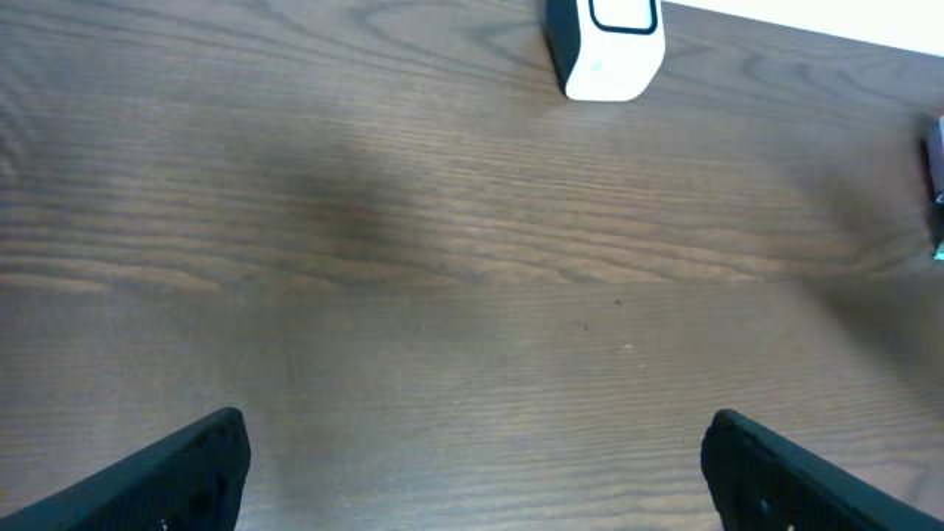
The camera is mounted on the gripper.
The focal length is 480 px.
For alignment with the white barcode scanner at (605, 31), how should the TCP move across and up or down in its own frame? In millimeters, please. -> 110 mm right; 73 mm up.
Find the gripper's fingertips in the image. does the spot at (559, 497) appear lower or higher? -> Lower.
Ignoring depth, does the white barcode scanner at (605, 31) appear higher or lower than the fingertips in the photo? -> Higher.
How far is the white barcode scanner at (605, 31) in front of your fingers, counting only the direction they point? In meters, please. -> 0.380 m.
